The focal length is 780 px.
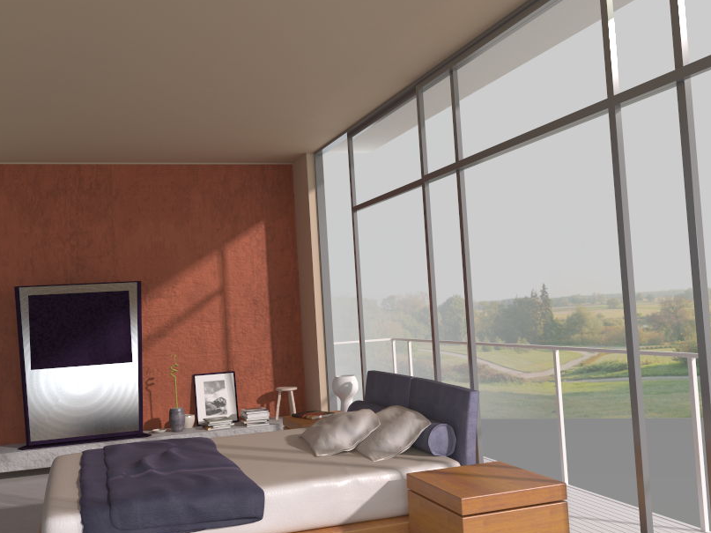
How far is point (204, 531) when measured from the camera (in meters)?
3.88

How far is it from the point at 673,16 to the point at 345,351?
76.0ft

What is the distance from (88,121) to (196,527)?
13.1ft

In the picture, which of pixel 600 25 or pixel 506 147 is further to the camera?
pixel 600 25

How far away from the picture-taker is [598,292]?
23641 mm

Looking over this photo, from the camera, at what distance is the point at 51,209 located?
26.6ft

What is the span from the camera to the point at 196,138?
24.5 ft

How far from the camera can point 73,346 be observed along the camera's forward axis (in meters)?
7.69

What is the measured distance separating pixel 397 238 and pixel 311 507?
71.8 feet

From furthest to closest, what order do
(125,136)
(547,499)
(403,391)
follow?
(125,136), (403,391), (547,499)

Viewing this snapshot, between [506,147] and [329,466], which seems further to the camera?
[506,147]

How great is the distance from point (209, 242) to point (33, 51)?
4018mm

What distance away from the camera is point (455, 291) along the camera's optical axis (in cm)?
2510

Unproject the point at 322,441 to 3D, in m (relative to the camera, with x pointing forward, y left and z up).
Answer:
(4.90, 0.21, -1.10)

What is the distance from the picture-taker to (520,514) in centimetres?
367

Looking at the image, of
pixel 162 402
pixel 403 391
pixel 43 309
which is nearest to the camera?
pixel 403 391

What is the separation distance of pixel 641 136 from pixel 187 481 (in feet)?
72.2

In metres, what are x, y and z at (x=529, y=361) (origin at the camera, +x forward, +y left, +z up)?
(24.25, -5.37, -2.94)

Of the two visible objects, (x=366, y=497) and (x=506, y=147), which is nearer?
(x=366, y=497)

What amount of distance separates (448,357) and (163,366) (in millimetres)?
17565

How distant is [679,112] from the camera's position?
11.5 ft

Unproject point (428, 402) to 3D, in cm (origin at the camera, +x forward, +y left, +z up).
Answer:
(499, -47, -87)

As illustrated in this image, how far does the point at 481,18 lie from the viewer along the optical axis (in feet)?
15.6
